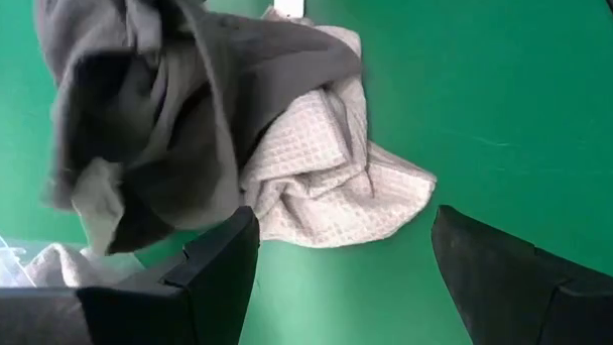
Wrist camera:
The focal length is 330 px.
To face the dark grey towel at 234,73 head-on, the arm should shift in its camera frame up.
The side of the gripper that the dark grey towel at 234,73 is on is the left.
The axial distance from the jaws to the dark grey towel at 234,73 is 0.175 m.
Measured at the fingertips, my distance to the white towel at 335,194 is 0.182 m.
